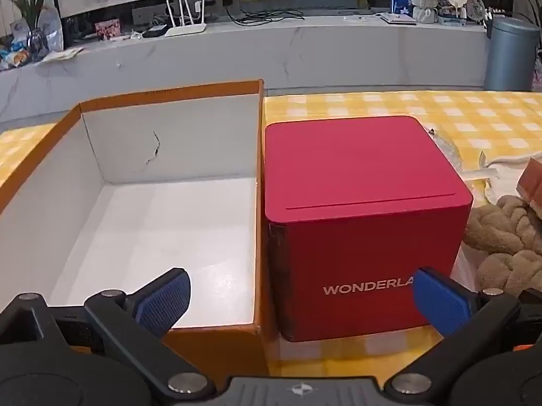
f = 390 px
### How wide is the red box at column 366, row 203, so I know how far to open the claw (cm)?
About 11.3cm, judging by the image.

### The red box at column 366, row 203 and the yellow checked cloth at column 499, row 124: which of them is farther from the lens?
The more distant is the yellow checked cloth.

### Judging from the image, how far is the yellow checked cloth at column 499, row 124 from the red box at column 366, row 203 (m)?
The distance is about 0.420m.

